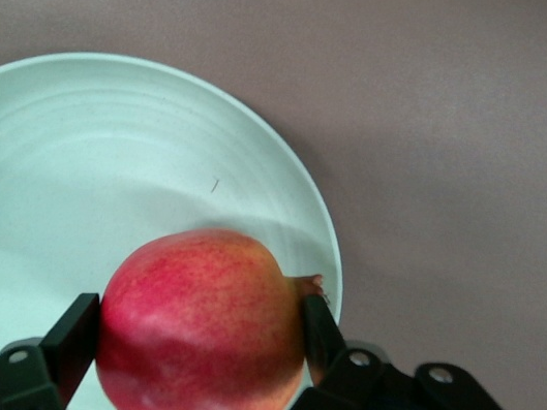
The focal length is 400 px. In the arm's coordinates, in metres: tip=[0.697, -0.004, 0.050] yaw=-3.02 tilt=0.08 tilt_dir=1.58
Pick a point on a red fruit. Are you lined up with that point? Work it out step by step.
Red fruit: at (202, 319)
Going straight down, the gripper lands at: (204, 309)
Offset right in the image ≈ 0.003 m
Offset up in the image ≈ 0.022 m, ignoring height (the point only appears below the landing spot because of the viewpoint)
Image right, in the arm's axes = (cos(yaw), sin(yaw)) = (cos(-3.02), sin(-3.02)) = (-0.993, -0.121)
Image up, in the arm's axes = (-sin(yaw), cos(yaw)) = (0.121, -0.993)
Move = offset right × image right + offset up × image up = 0.003 × (-0.993, -0.121) + 0.022 × (0.121, -0.993) = (0.000, -0.022) m
Goal = tip + move = (0.697, -0.004) + (0.000, -0.022) = (0.697, -0.026) m
Length of the move = √(0.000² + (-0.022)²) = 0.022 m
Lined up (within 0.02 m)? 0.022 ≥ 0.02, so no
